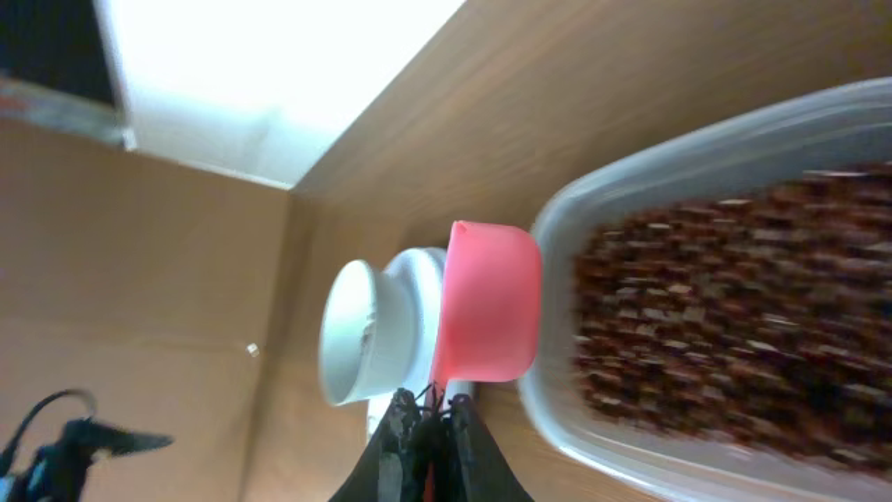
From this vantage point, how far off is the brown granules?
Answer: The brown granules has a depth from the camera of 155 mm.
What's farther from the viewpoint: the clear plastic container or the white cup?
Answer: Of the pair the clear plastic container and the white cup, the one farther out is the white cup.
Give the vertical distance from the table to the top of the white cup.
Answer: The top of the white cup is 87 mm above the table.
